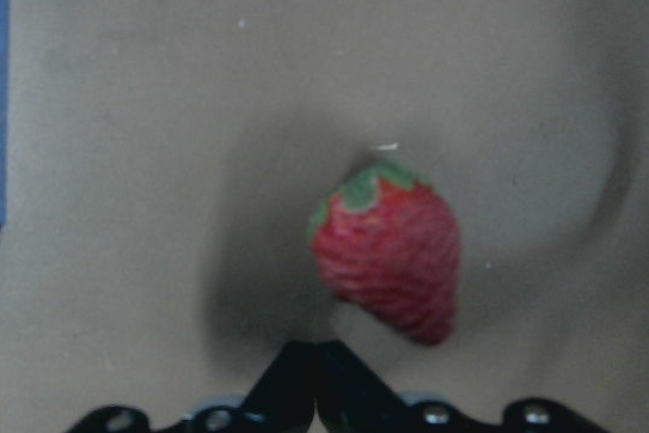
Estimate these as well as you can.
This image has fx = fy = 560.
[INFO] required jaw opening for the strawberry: 4.0 cm
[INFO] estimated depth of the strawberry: 12.5 cm
